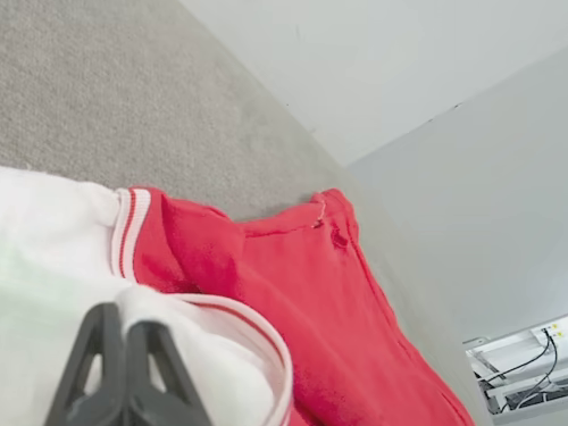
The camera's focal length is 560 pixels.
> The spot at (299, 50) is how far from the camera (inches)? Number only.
28.4
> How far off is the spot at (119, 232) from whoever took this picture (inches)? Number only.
6.6
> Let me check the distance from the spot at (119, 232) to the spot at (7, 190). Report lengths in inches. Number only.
1.5
